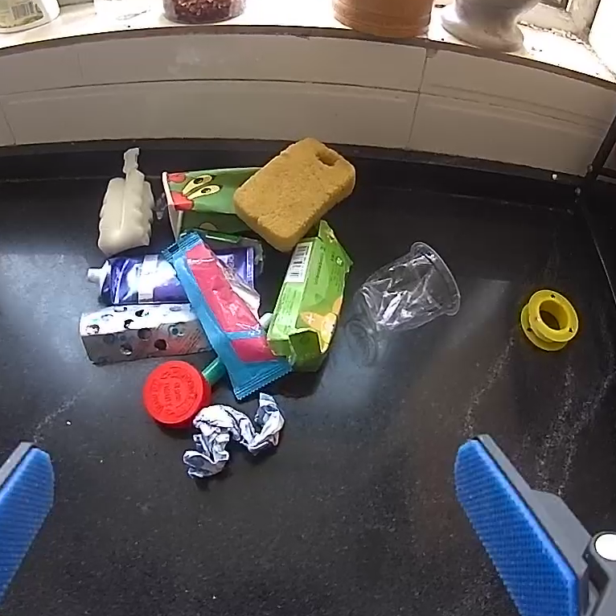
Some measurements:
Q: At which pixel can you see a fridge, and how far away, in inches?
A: Not in this picture.
Q: Find the spotted silver carton. Give the pixel, then the depth in inches.
A: (137, 334), 15.5 inches
Q: At which pixel can you see the yellow sponge, and how far away, in inches?
A: (295, 193), 15.7 inches
Q: Give the pixel coordinates of the windowsill.
A: (253, 24)
